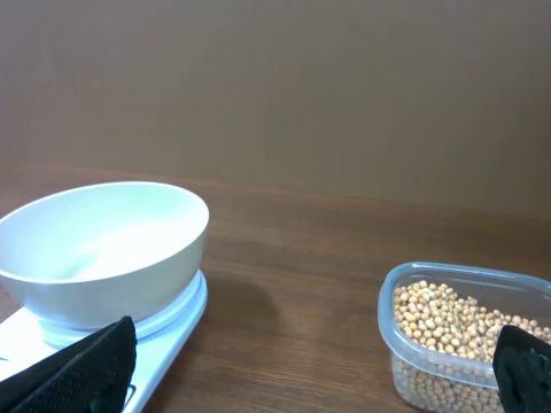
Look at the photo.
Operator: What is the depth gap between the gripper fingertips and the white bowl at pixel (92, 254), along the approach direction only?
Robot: 23.9 cm
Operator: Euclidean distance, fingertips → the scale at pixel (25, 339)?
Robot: 31.3 cm
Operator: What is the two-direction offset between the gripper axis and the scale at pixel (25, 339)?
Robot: Left 23.2 cm, then down 14.7 cm
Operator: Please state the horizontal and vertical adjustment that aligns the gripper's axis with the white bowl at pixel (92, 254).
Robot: Left 22.3 cm, then down 12.3 cm
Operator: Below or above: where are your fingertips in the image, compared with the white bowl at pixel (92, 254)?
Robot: Below
